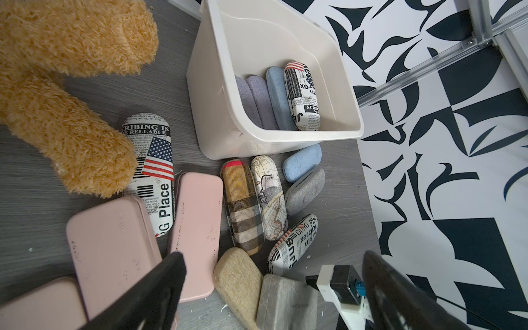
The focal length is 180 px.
Rotate the picture 90 degrees clockwise: which edge, bottom or top, is the lilac case near (x=114, y=250) now closer to?
Answer:
Top.
Moving sideways at a steady speed, the teddy bear would exit the picture slowest by heading which way, right or left?
Answer:
Right.
